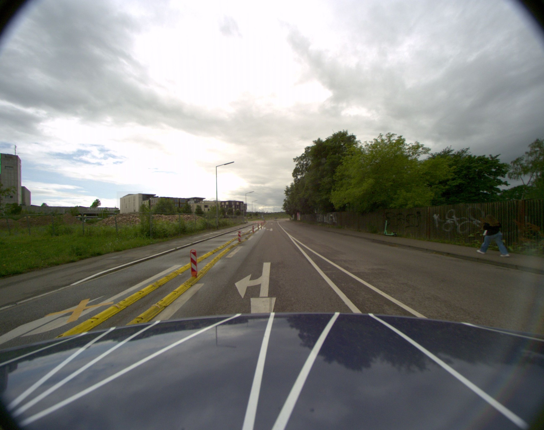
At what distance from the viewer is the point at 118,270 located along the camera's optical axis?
20.8ft

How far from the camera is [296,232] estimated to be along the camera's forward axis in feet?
66.3

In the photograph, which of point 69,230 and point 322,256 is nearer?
point 322,256

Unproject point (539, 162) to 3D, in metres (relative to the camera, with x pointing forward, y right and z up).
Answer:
(44.77, 62.42, 12.69)

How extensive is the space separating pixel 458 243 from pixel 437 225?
1.42 metres

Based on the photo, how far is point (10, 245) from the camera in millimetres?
11630

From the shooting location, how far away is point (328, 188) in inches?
913

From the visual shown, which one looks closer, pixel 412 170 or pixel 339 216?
pixel 412 170

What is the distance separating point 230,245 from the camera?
11.9 m

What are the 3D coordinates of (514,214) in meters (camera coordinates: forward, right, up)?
(7.63, 9.64, 0.12)

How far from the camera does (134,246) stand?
33.8ft

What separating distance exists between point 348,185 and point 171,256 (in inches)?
623

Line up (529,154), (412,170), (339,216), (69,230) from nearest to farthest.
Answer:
(412,170)
(69,230)
(339,216)
(529,154)

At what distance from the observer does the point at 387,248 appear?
33.8ft

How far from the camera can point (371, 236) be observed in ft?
50.0

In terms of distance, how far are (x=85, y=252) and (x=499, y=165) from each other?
6977 centimetres

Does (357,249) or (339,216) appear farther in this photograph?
(339,216)

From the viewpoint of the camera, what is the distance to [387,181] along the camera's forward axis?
47.9ft

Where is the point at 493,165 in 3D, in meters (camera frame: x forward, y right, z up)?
(42.73, 49.42, 11.43)

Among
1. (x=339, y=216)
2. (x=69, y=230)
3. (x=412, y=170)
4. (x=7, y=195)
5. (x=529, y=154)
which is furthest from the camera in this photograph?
(x=529, y=154)

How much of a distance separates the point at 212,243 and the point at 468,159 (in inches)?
2444

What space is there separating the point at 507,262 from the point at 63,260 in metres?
15.8

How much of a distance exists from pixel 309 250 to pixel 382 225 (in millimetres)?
9627
